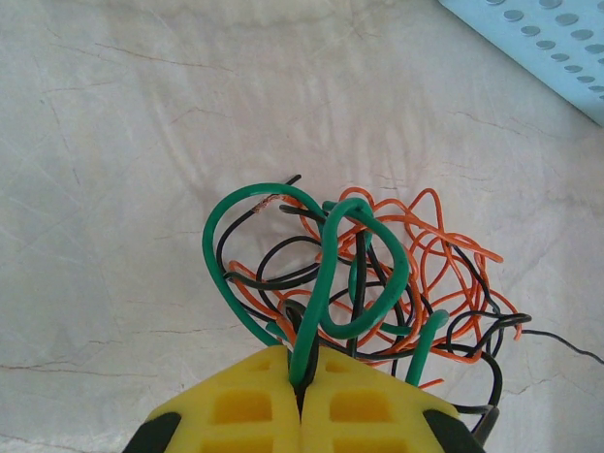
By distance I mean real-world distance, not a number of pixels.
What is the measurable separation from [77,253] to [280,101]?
0.09m

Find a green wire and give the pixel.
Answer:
(326, 268)

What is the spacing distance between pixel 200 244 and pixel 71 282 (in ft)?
0.13

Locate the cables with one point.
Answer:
[381, 273]

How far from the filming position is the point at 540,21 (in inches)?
6.71

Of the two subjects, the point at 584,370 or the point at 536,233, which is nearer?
the point at 536,233

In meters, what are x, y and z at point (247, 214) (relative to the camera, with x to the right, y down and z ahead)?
(-0.020, -0.004, 0.138)

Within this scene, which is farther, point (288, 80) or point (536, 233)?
point (536, 233)

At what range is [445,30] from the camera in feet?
0.61

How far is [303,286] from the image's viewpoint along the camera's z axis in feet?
0.50

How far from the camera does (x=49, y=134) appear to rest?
0.11 meters

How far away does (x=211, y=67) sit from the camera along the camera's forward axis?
129mm

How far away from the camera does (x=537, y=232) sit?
24.0 centimetres

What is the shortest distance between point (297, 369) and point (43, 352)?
8.4 cm

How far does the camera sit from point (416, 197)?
18.2cm

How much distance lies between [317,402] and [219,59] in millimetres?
113

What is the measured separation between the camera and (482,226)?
210 millimetres

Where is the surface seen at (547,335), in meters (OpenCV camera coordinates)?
(0.164, 0.073, 0.254)

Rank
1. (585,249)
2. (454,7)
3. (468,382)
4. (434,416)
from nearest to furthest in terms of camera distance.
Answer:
(434,416)
(454,7)
(468,382)
(585,249)
